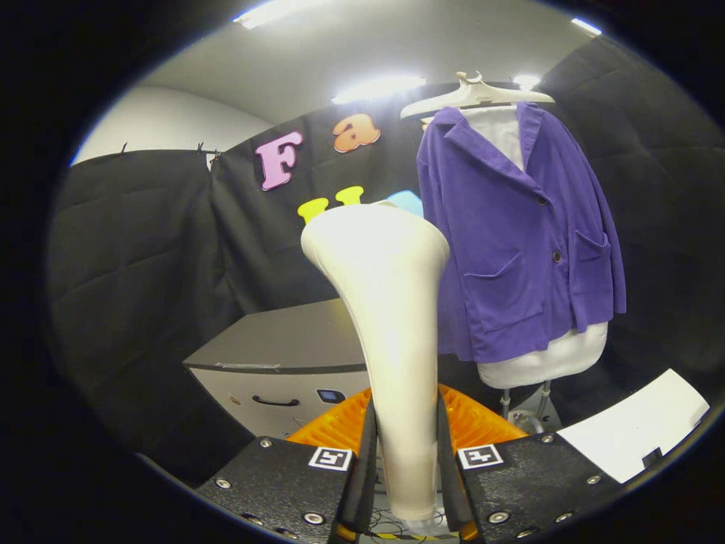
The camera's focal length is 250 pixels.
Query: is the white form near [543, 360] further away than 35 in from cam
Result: No
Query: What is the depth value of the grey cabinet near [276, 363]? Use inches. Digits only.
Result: 14.8
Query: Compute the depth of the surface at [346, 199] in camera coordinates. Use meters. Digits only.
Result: 1.030
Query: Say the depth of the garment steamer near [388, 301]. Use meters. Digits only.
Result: 0.121
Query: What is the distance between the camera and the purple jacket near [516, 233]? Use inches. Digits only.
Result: 15.2
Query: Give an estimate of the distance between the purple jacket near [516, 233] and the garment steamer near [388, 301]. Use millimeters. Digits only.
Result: 389
